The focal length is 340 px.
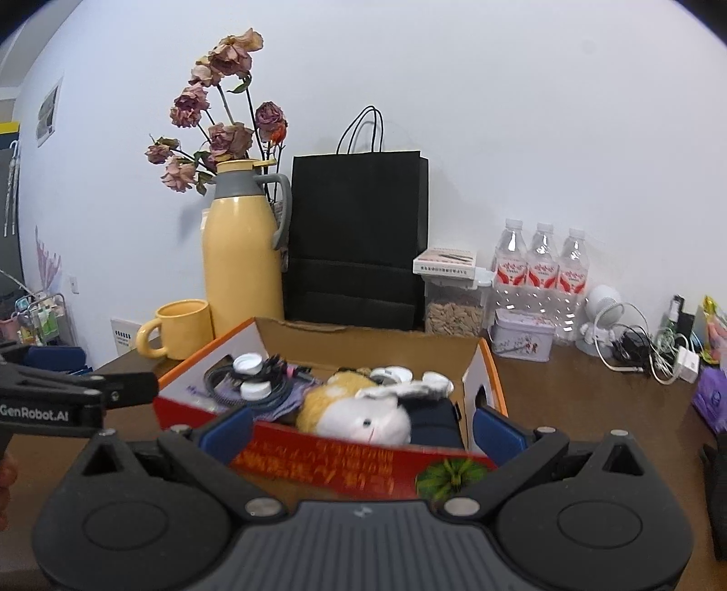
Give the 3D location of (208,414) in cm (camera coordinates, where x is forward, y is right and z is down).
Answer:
(26.0, -13.3, 7.3)

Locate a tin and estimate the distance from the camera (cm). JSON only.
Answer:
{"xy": [523, 337], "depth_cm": 51.4}

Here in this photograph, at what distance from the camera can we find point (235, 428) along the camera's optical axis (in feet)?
0.37

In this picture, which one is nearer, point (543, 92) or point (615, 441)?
point (615, 441)

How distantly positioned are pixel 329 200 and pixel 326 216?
0.03 meters

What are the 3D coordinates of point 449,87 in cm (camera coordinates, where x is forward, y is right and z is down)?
(52.2, 16.7, -47.3)

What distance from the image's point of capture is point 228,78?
63.7cm

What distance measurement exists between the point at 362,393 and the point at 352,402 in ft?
0.05

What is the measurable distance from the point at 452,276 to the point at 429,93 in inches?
15.15

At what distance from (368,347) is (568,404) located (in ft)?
0.96

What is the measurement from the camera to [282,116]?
0.48m

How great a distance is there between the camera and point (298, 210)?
0.61 m

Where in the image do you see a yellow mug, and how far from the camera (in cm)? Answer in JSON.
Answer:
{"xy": [180, 330], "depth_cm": 47.8}

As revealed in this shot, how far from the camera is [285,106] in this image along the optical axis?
2.081ft

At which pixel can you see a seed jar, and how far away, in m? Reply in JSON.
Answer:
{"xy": [455, 305], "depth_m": 0.546}

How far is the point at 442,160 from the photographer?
0.58 m

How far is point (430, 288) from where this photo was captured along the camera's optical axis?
1.809ft

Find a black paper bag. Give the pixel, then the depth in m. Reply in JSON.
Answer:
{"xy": [359, 237], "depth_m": 0.580}

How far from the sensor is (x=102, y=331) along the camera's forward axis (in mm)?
1183

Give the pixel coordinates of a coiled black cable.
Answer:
(255, 391)

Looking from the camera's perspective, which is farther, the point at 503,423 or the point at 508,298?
the point at 508,298

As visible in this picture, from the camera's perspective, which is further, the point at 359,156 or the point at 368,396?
the point at 359,156
